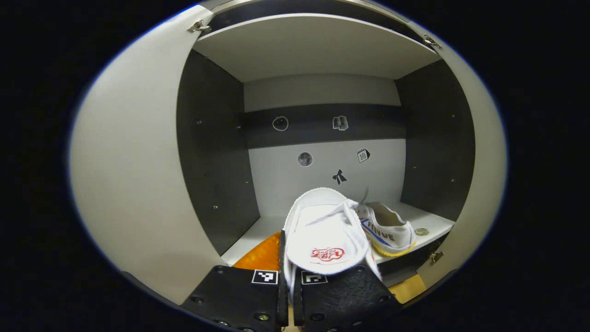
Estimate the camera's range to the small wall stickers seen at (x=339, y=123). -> Roughly 0.382 m.
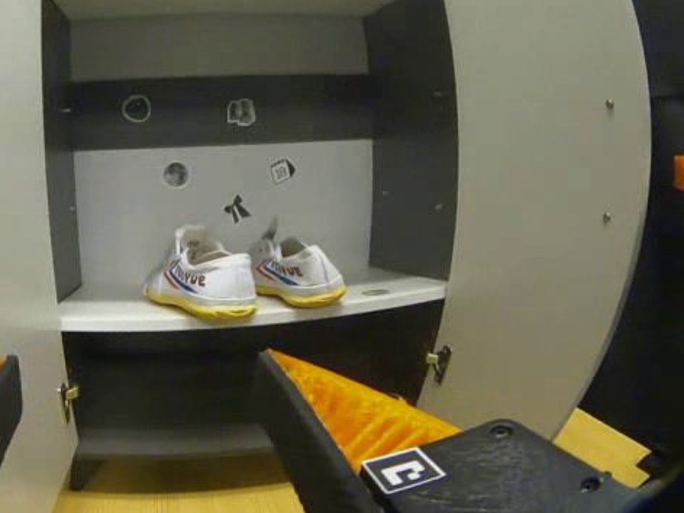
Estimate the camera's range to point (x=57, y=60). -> Roughly 0.470 m.
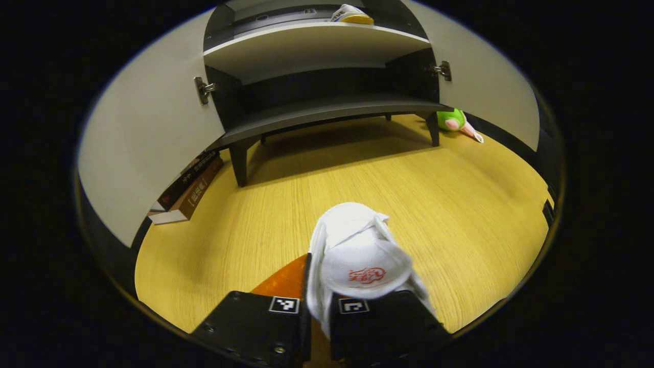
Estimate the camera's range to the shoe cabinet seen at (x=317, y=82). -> Roughly 0.432 m.
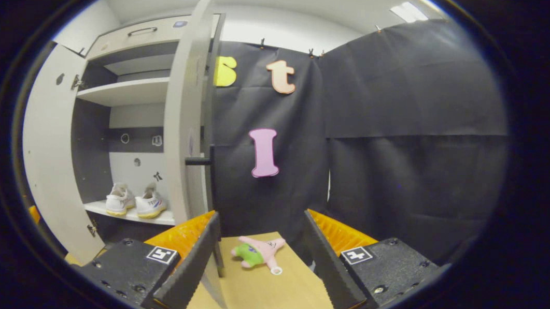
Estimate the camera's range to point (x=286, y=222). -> Roughly 1.045 m.
